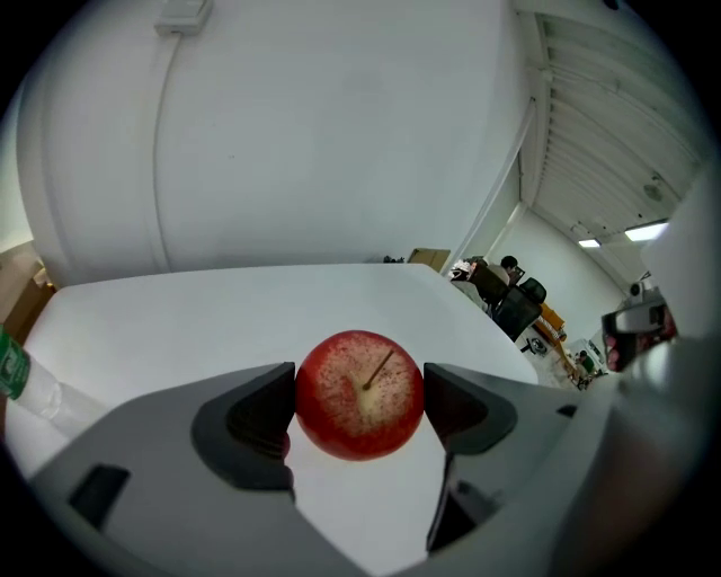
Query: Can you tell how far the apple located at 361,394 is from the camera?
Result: Around 0.091 m
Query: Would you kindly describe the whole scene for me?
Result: A gripper is holding a red apple with a thin stem above a white table, with a white wall or panel behind it. A clear bottle with a green label is at the left edge. On the right, the view opens into a room with black chairs, a person, assorted clutter and ceiling lights.
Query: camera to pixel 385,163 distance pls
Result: Around 0.480 m
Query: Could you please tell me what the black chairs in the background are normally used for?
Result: They are normally used for sitting on.
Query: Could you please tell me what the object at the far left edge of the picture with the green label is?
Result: It is a clear plastic bottle with a green label.
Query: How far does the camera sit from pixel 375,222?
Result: Around 0.635 m
